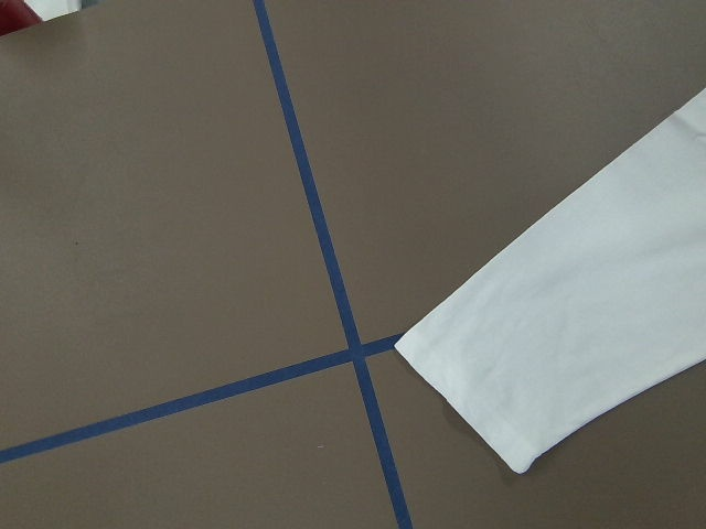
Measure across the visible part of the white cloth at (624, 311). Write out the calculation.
Real size ~ 14.9 cm
Opposite edges: (547, 215), (675, 374)
Size in the image = sqrt((675 - 547)**2 + (374 - 215)**2) = 204 px
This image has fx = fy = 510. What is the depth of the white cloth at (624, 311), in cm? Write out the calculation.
Distance from the camera = focal length * real size / size in the image = 510 * 14.9 / 204 = 37.2 cm
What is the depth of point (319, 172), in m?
0.439
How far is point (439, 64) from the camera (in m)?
0.452
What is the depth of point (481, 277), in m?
0.404
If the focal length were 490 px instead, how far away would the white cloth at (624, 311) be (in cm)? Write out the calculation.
Distance from the camera = focal length * real size / size in the image = 490 * 14.9 / 204 = 35.8 cm
